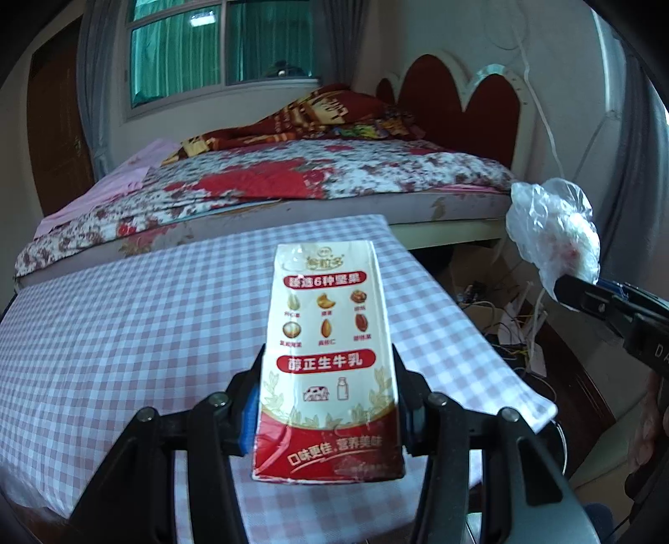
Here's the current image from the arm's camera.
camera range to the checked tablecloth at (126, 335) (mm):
293
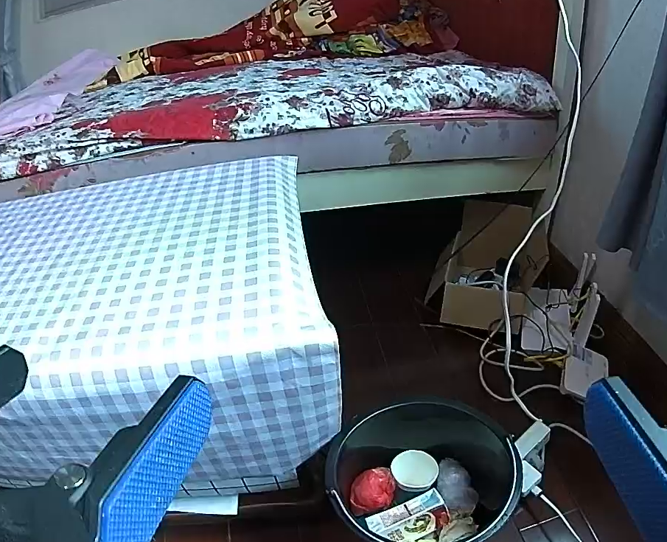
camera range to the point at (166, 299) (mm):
504
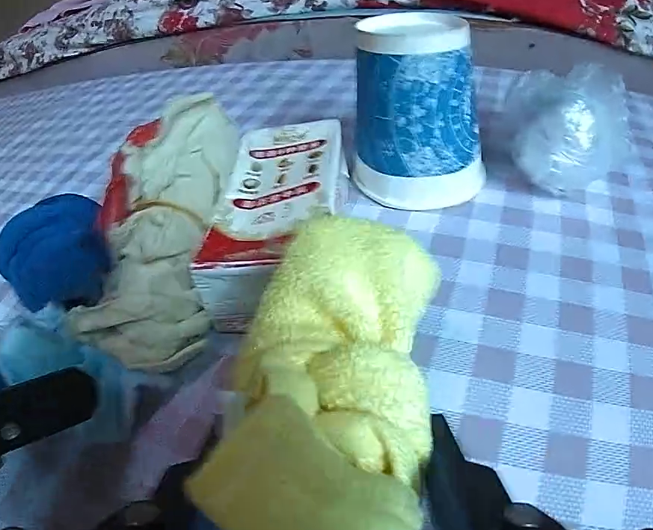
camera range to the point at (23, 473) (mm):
136
